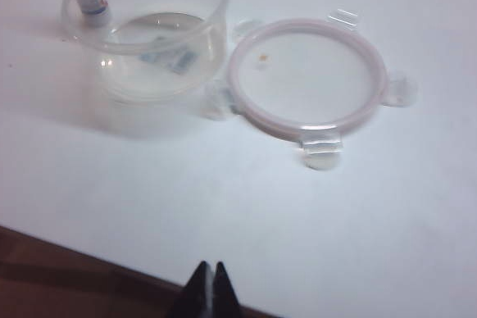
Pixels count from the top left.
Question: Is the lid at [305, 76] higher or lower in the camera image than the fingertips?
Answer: higher

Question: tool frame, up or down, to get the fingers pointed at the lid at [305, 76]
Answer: down

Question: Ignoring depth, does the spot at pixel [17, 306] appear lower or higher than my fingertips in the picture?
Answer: lower

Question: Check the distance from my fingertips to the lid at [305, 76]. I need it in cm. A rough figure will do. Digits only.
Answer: 30

